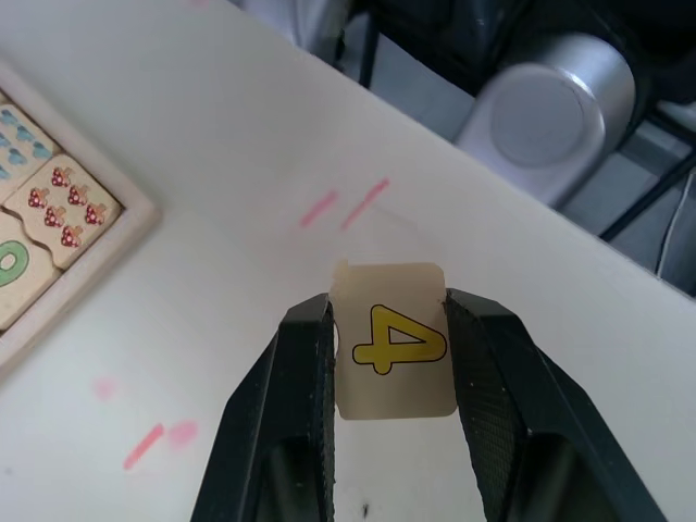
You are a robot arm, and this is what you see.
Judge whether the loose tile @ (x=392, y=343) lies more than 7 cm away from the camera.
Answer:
yes
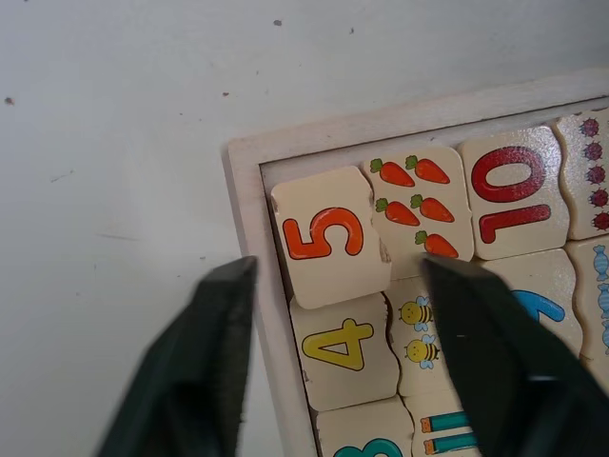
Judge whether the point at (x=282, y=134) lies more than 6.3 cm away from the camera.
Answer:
yes
